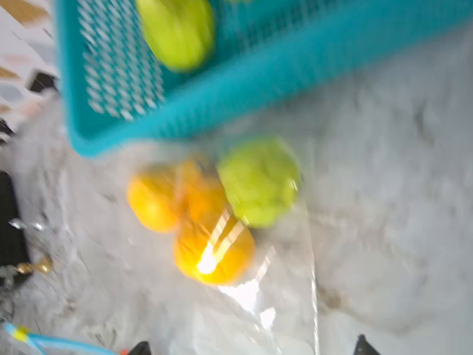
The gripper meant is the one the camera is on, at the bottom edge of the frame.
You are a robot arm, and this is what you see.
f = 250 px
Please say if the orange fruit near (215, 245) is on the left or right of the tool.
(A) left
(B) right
A
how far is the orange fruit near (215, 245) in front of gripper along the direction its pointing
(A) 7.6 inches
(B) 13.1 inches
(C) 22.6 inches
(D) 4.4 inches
D
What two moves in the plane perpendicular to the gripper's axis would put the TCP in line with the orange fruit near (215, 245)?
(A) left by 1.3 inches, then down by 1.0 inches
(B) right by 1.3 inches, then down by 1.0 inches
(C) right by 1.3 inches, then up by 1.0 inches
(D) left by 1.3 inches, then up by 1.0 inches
A
